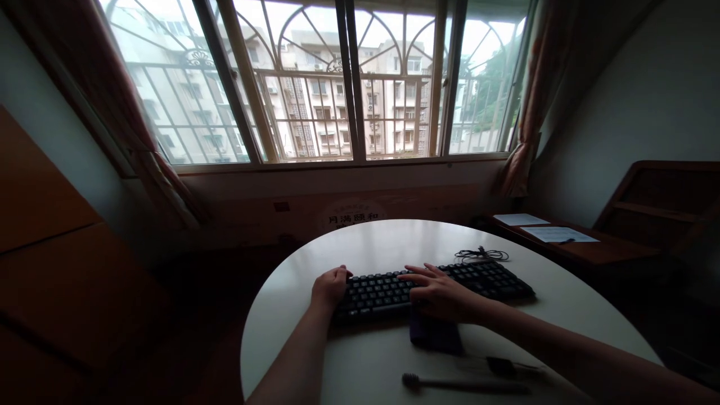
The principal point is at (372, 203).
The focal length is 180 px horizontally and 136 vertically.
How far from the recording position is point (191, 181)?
3.890ft

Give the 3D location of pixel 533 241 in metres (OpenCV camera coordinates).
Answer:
(1.001, 0.317, 1.117)

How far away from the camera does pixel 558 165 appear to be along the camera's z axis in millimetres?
1560

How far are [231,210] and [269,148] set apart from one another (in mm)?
661

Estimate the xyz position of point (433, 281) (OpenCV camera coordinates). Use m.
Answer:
(0.116, 0.198, 0.344)

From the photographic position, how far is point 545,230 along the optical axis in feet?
3.923

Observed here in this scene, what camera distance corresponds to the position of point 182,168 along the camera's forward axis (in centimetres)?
119.7

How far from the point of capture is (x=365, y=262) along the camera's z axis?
189.6 centimetres

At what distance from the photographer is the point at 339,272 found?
415 millimetres

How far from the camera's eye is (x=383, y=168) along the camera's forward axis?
1.473 m

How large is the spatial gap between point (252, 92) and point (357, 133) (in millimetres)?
724

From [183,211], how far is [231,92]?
1.029m

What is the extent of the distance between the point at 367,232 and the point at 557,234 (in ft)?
4.954

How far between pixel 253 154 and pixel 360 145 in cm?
75.7

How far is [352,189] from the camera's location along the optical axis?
146.8 cm

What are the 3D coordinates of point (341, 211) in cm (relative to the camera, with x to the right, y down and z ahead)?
(-26.6, 8.9, 151.1)

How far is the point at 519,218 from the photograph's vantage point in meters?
1.390
